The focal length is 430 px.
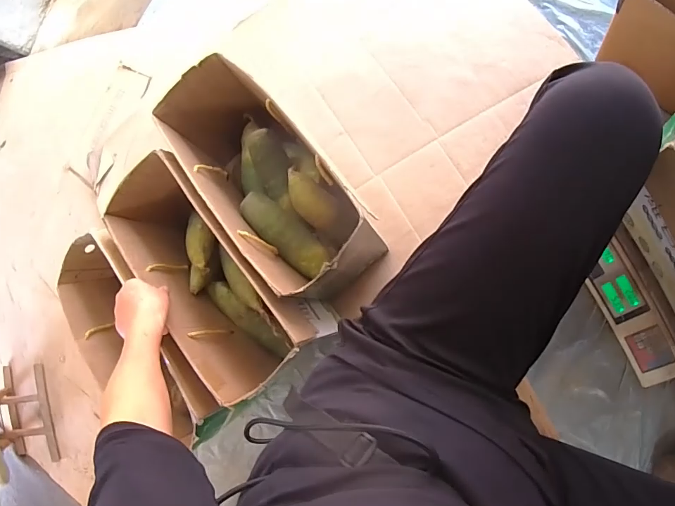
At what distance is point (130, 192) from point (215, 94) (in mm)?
203

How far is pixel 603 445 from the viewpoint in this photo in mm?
608

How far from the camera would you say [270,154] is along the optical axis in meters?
0.638

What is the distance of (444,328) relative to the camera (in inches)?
13.67

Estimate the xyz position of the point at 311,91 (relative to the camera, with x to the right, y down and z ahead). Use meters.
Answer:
(-0.052, -0.326, 0.826)

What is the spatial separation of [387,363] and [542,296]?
0.474 ft

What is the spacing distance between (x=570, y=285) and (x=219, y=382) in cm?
44.2

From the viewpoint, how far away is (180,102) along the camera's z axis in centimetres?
60.0

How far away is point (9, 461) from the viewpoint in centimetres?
104.8

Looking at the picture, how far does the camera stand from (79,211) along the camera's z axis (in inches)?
39.13

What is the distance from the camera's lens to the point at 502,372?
0.358 m

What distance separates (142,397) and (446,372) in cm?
28.5

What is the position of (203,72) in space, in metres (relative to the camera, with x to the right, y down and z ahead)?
(-0.201, -0.279, 0.593)

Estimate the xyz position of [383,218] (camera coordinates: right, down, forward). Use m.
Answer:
(0.077, -0.060, 0.733)

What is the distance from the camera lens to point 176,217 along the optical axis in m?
0.684

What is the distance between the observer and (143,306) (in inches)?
19.27

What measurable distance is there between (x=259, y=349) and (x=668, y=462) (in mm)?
781
